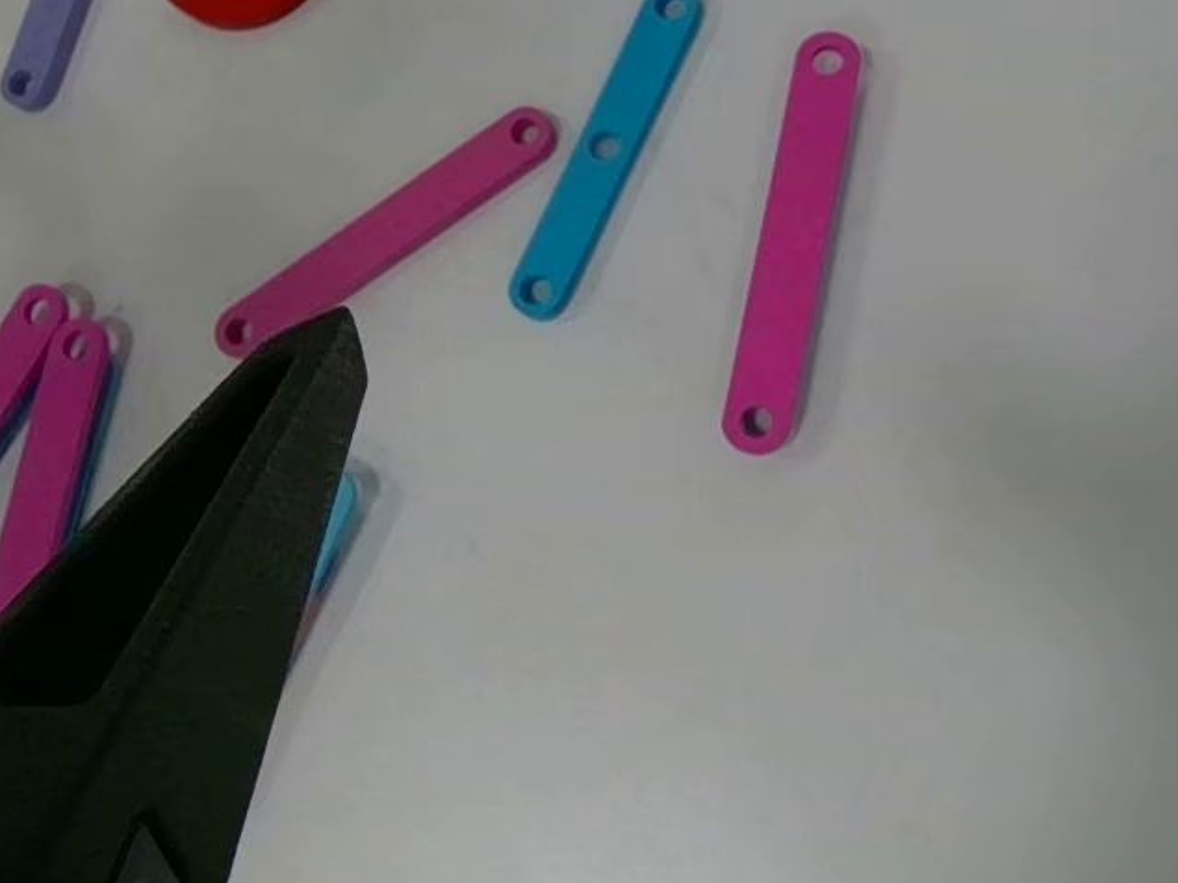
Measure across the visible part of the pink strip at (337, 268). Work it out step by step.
Actual size ≈ 13.1 cm
Opposite edges: (223, 349), (549, 120)
Apparent size = √((549 - 223)² + (349 - 120)²) = 398 px
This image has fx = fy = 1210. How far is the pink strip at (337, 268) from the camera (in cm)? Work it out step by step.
Distance from the camera = focal length · actual size / apparent size = 1210 · 13.1 / 398 = 39.8 cm
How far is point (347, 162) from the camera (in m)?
0.405
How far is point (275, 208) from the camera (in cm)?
40.6
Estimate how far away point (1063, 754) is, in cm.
32.9
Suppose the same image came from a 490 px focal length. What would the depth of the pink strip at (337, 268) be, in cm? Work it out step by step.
Distance from the camera = focal length · actual size / apparent size = 490 · 13.1 / 398 = 16.1 cm
